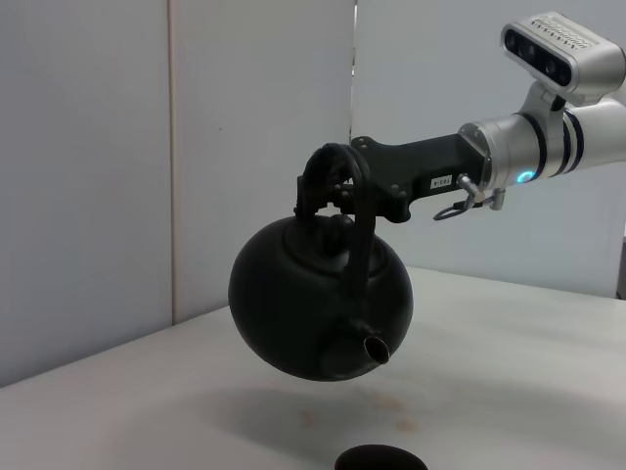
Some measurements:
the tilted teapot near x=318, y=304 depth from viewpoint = 13.9 inches
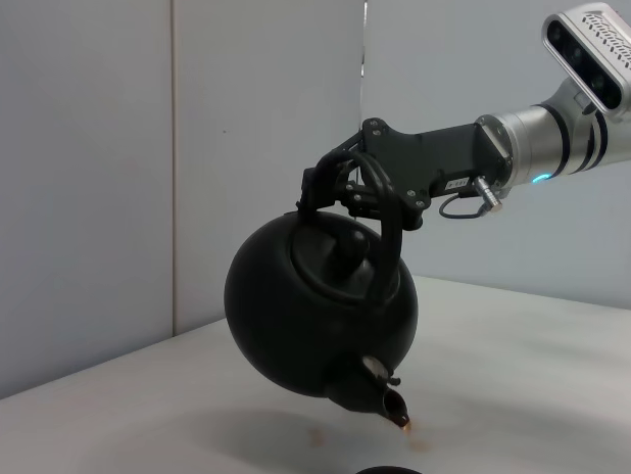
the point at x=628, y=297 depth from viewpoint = 31.6 inches
